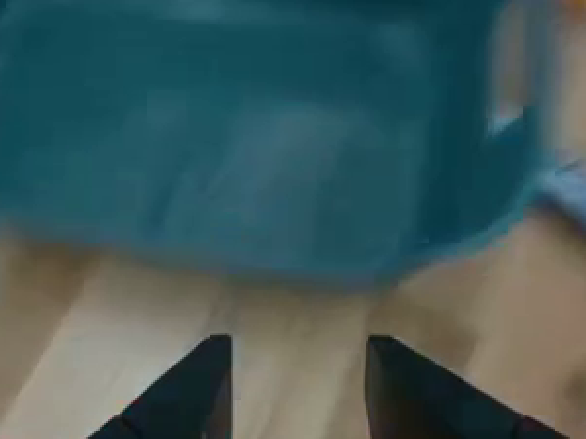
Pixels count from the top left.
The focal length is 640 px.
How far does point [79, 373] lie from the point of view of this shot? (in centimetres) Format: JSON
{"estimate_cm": 20.6}
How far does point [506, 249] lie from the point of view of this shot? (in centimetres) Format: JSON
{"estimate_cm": 23.4}
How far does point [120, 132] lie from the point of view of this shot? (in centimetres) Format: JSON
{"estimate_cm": 24.2}
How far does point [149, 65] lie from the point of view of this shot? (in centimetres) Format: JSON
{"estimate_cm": 25.5}
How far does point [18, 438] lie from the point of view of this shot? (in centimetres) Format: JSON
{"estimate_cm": 19.6}
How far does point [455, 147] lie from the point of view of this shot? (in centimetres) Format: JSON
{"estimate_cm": 23.0}
